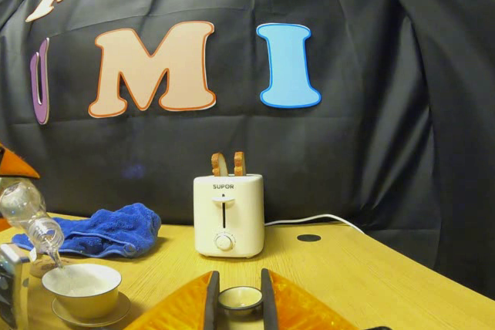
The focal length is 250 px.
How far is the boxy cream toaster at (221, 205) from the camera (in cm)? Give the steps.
True span ~ 13.0 cm
Opposite edges: (193, 205), (263, 205)
Span in pixels = 263 - 193 = 70 px
Distance from the camera = focal length * true span / span in pixels = 250 * 13.0 / 70 = 46.4 cm
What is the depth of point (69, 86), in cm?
63.3
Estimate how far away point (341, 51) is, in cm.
66.0
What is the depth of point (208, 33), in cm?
65.6
